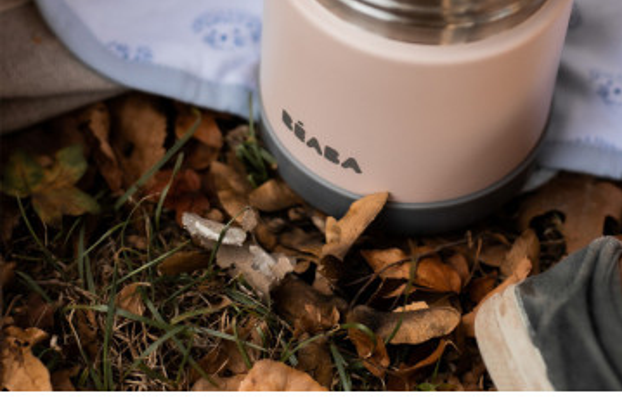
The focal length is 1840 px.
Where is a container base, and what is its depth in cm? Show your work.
Pixel: (401, 210)
Edge pixels: (283, 179), (518, 193)
Apparent size = sqrt((518 - 283)**2 + (193 - 179)**2) = 235 px
Real size ~ 7.2 cm
Distance from the camera = focal length * real size / apparent size = 1840 * 7.2 / 235 = 56.4 cm
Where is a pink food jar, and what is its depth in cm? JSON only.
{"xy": [416, 42], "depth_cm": 50.8}
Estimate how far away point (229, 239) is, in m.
0.565
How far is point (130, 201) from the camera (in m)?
0.579
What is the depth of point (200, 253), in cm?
56.2
